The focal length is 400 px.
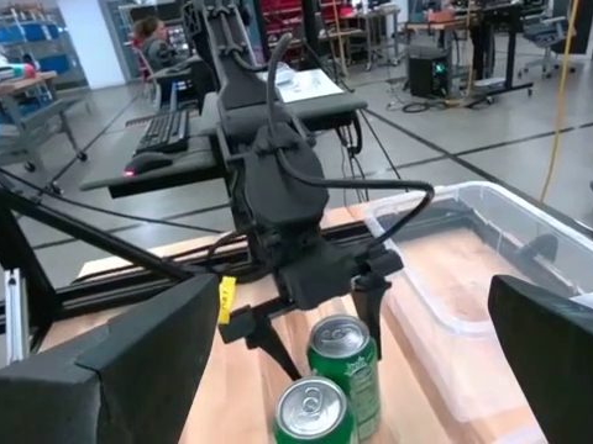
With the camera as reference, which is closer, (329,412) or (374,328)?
(329,412)

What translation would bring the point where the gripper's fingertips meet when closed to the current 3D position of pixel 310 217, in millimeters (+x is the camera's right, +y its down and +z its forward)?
(-5, -23, 195)

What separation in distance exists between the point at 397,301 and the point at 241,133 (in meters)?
0.343

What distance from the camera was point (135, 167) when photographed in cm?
106.9

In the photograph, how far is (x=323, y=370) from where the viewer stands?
13.84 inches

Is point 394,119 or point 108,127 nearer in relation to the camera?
point 394,119

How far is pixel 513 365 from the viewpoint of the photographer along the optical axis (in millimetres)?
92

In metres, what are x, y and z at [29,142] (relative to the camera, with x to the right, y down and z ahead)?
(-2.515, -0.750, 3.863)

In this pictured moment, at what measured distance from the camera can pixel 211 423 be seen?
44.7 centimetres

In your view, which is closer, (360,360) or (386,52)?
(360,360)

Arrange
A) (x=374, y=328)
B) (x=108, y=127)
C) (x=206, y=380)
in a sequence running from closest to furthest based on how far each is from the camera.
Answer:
(x=374, y=328) < (x=206, y=380) < (x=108, y=127)

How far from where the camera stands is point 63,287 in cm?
71.1

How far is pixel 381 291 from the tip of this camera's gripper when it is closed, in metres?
0.275

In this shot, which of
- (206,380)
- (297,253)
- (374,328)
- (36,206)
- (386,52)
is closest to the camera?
(297,253)

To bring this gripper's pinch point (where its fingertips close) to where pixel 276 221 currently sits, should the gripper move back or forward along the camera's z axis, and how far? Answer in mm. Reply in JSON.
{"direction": "forward", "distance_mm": 188}

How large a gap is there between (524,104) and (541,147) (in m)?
1.343

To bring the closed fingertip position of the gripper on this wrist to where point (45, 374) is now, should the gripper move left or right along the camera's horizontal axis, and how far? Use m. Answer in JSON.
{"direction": "left", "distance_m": 0.052}

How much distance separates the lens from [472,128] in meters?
3.791

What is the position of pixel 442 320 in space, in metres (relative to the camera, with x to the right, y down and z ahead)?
(0.123, 0.082, 0.328)

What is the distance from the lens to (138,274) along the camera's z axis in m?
0.711

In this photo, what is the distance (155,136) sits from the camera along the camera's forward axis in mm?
1241

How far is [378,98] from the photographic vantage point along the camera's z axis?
517.6cm

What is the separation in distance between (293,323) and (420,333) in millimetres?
176

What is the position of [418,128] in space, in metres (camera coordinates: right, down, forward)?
(1.250, -0.954, 4.034)

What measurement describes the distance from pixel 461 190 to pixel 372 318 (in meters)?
0.261

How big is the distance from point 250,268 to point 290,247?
0.372 meters

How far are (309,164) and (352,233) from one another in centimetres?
44.4
